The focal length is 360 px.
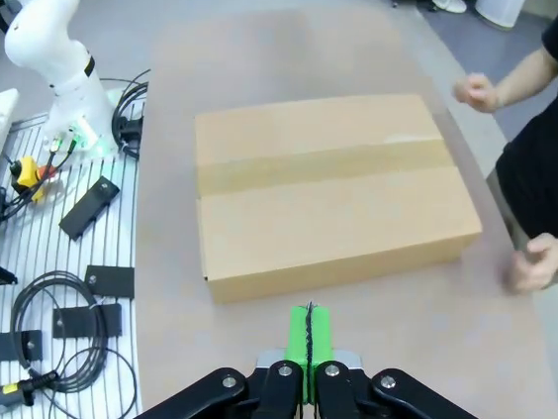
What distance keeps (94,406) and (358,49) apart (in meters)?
0.906

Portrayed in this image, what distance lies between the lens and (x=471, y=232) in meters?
0.405

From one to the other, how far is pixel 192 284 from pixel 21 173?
53.5 cm

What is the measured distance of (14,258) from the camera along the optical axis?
651mm

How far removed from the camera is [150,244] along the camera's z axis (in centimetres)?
51.2

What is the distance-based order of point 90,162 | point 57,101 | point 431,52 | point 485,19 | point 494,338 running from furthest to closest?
point 485,19 > point 431,52 > point 90,162 > point 57,101 > point 494,338

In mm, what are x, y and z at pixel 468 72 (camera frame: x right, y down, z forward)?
(1260, -936, 2064)

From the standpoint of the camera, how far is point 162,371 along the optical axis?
0.422 metres

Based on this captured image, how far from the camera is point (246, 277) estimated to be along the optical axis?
0.392 meters

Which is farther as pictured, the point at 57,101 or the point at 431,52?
the point at 431,52

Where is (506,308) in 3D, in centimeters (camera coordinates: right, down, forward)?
(34.6, 14.8, 45.7)

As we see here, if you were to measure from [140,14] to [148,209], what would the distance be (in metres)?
2.539

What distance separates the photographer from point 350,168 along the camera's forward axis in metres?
0.448

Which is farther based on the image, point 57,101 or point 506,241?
point 57,101

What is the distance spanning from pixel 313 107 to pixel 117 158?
1.650 ft

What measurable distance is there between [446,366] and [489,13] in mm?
3181

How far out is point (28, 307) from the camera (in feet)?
1.950

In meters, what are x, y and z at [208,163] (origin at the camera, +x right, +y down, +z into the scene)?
(-0.091, -0.059, 0.453)

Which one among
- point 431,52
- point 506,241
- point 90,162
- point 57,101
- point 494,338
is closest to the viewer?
point 494,338

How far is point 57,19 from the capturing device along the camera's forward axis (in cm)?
49.6

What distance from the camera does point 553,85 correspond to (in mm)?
2115

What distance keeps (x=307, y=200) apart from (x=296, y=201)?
1.3cm

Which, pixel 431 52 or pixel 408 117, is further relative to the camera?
pixel 431 52
